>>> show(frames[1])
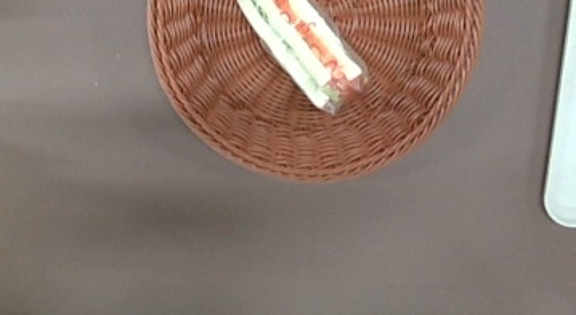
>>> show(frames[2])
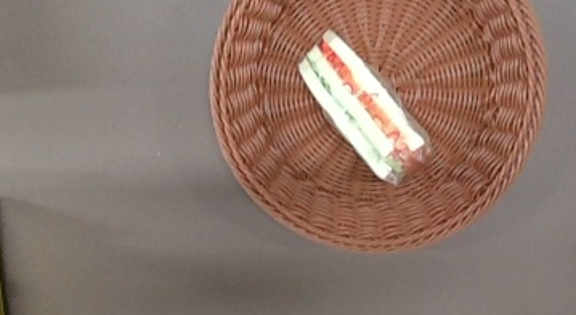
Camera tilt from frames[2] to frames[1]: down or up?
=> down
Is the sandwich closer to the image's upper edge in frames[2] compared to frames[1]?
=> no
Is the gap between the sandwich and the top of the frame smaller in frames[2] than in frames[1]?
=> no
